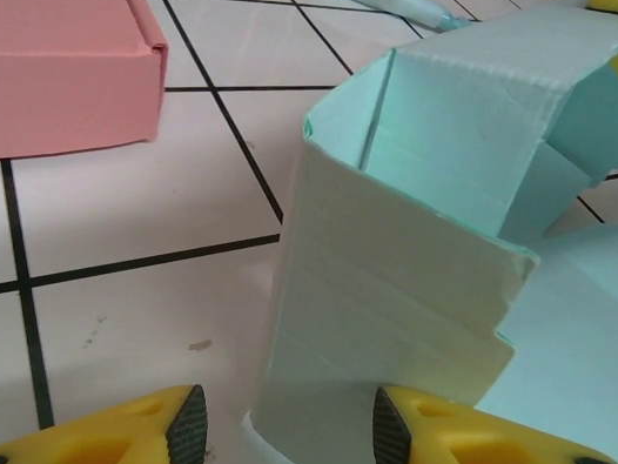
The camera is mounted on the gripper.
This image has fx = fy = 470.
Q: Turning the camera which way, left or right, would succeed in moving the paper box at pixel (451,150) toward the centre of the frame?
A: right
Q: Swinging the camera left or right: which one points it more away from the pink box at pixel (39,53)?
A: right
